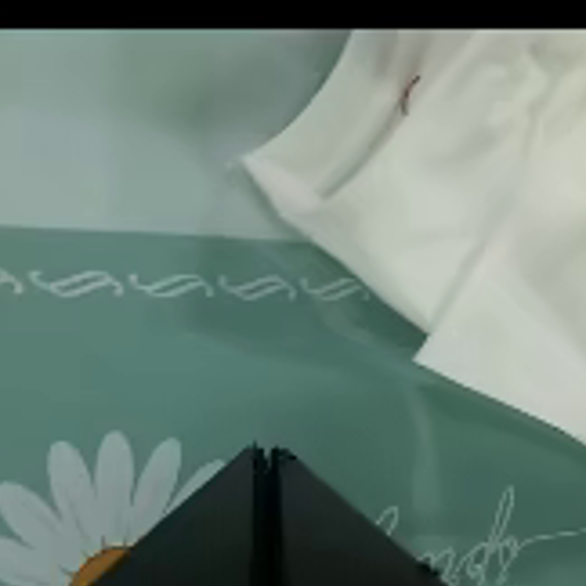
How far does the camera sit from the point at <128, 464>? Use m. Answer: 0.306 metres
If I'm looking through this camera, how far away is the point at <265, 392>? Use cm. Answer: 33.2 centimetres
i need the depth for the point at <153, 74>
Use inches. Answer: 12.4 inches
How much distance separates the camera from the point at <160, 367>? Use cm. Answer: 31.3 centimetres
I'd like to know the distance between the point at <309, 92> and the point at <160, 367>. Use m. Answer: 0.122 metres
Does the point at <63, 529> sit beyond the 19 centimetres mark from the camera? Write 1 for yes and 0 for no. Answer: 1
